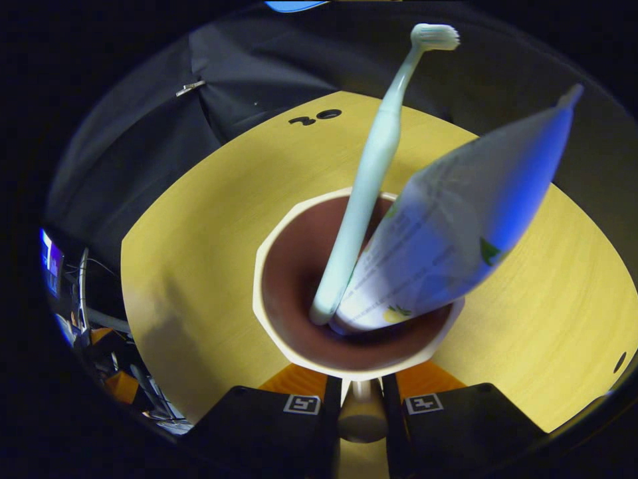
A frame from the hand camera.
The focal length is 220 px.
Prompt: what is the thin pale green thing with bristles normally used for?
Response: it's normally used for brushing teeth.

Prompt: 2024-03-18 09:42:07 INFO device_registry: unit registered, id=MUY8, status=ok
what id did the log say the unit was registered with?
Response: MUY8

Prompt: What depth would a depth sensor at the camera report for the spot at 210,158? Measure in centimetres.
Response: The spot at 210,158 sits 45.6cm from the camera.

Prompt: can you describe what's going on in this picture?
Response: a wide-angle camera looks down at a cup with a dark reddish-brown inside, holding a pale green toothbrush and a white tube. it's over a yellowish wood-look surface, with the black and orange gripper at the bottom. there's dark fabric behind and some clutter off to the left.

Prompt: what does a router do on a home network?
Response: passes data between devices and the internet

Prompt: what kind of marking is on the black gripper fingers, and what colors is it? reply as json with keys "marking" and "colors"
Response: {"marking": "square tag-like patterns", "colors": ["black", "white"]}

